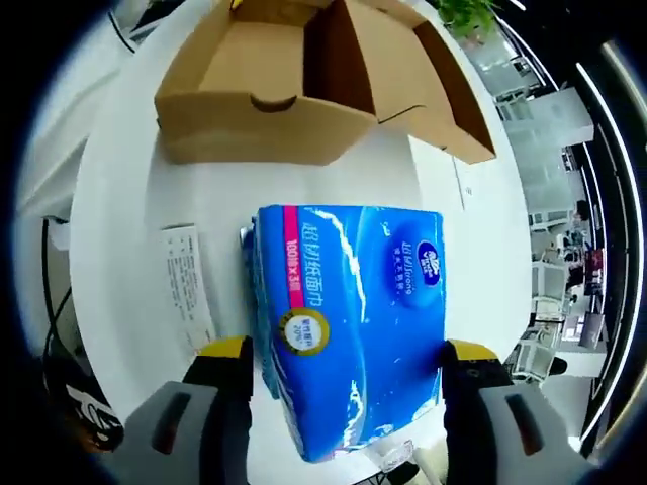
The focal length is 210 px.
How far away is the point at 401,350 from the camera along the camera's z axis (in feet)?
0.27

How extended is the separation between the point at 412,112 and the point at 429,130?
1.25 inches

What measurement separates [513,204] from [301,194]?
2.263 feet

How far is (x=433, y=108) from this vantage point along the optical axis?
0.17m

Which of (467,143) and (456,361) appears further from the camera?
(467,143)

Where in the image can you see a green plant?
[465,16]

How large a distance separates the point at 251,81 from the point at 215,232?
177mm

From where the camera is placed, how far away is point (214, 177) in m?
0.16

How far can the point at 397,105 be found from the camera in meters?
0.14

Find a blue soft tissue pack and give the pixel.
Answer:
(354, 303)

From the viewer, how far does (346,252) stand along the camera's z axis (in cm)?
7.3

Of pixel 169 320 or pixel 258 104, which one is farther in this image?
pixel 169 320

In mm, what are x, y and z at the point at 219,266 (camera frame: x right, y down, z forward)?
(-103, 17, 161)

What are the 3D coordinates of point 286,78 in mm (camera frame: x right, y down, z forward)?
(-65, -203, 192)

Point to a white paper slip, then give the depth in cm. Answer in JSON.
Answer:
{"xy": [187, 288], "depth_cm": 9.8}

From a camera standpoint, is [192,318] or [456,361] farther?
[192,318]

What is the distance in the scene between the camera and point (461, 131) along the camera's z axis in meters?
0.13

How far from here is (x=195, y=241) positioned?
10.3 cm

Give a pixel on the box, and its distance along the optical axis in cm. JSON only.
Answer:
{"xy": [273, 111], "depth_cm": 10.8}

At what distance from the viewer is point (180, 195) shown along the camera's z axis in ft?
0.48

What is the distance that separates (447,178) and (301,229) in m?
0.34

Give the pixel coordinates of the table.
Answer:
(121,202)
